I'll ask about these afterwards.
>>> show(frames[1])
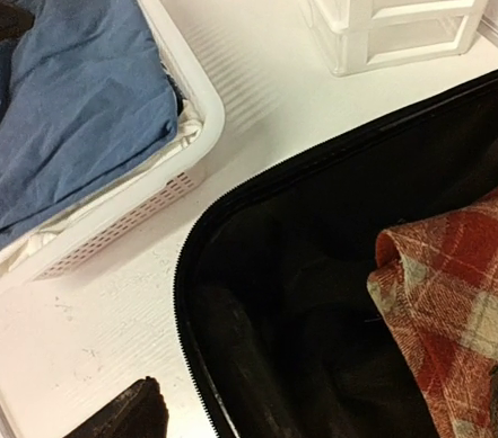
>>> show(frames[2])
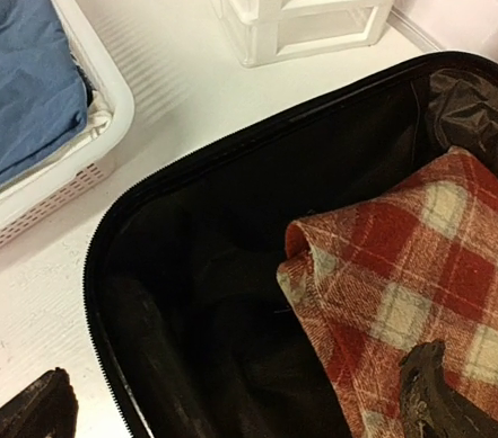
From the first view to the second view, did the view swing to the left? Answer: no
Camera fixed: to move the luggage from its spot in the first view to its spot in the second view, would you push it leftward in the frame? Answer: yes
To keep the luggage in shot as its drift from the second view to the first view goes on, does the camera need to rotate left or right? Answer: right
